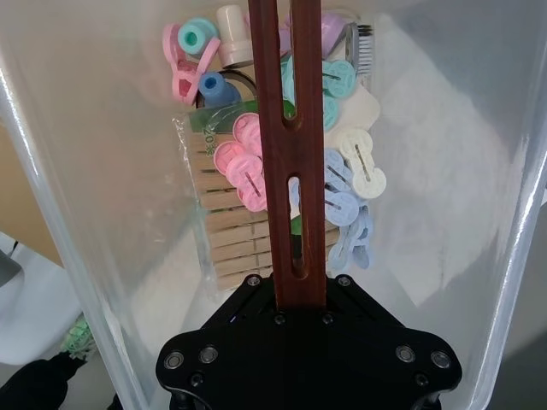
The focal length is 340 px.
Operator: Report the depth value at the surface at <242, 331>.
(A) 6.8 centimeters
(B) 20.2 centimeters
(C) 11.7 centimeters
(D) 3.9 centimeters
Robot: C
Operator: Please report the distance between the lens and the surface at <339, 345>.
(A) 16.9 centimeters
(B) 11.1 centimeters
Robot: B
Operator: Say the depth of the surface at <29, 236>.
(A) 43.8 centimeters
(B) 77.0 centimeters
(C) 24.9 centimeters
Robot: A
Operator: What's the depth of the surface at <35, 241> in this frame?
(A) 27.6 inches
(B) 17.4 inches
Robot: B
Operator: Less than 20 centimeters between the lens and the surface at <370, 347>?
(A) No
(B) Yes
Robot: B
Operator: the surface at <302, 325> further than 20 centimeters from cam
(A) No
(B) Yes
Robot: A
